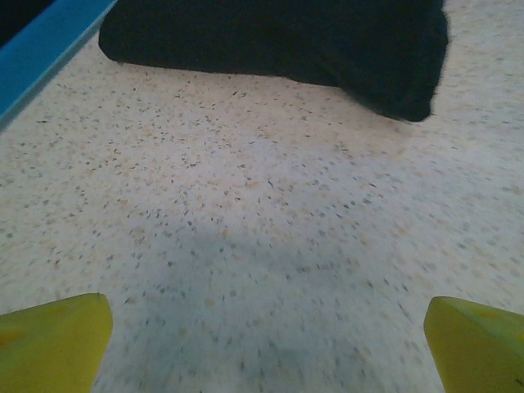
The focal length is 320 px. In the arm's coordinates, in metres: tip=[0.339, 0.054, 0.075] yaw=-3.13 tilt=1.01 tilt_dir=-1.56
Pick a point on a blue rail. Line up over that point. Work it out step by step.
Blue rail: at (45, 45)
Spot straight below the gripper: (265, 338)
Offset right in the picture: about -0.187 m
Offset up in the picture: about 0.225 m
Picture right, in the arm's axes = (cos(yaw), sin(yaw)) = (cos(-3.13), sin(-3.13)) = (-1.000, -0.012)
Picture up, in the arm's axes = (-sin(yaw), cos(yaw)) = (0.012, -1.000)
Move = offset right * picture right + offset up * picture up = -0.187 * (-1.000, -0.012) + 0.225 * (0.012, -1.000) = (0.190, -0.223) m
New position = tip + move = (0.339, 0.054) + (0.190, -0.223) = (0.529, -0.169) m
Distance to move = sqrt(0.190^2 + (-0.223)^2) = 0.293 m
Lined up before moving (within 0.02 m)? 0.293 >= 0.02, so no
